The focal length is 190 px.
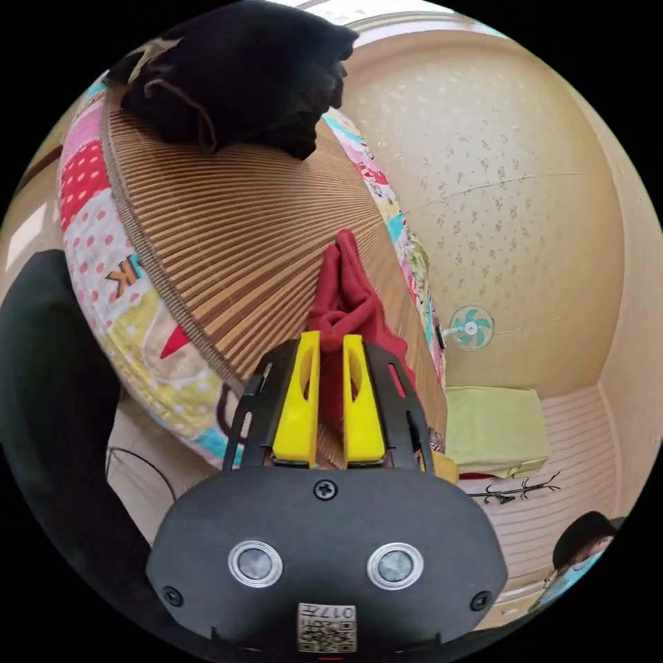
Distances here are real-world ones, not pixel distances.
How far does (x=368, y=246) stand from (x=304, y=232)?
0.306 meters

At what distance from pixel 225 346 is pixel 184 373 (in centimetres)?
4.3

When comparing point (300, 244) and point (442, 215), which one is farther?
point (442, 215)

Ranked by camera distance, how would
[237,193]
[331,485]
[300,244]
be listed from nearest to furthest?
[331,485]
[237,193]
[300,244]

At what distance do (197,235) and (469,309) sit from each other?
1770 millimetres

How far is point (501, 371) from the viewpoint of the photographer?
68.87 inches

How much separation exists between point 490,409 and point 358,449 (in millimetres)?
2583

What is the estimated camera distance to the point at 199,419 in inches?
5.37

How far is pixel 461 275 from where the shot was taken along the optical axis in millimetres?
1423

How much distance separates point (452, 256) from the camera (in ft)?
4.506

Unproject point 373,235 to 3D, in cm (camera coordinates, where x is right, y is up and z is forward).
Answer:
(13.2, 34.8, 60.5)

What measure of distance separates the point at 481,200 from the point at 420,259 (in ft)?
2.540

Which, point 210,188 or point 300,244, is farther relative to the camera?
point 300,244

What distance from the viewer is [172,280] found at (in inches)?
4.75

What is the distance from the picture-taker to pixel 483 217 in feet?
3.557

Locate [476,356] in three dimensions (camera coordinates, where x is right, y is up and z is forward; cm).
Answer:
(154.7, -21.1, 179.4)

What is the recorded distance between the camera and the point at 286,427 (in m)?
0.069

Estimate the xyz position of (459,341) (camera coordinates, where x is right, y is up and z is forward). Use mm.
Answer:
(1074, -36, 1474)

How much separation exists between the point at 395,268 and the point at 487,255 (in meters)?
1.185

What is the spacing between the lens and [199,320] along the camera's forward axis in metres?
0.139

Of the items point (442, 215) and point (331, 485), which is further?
point (442, 215)

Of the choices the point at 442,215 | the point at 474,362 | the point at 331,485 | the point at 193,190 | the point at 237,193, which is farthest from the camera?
the point at 474,362

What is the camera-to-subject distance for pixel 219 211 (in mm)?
162
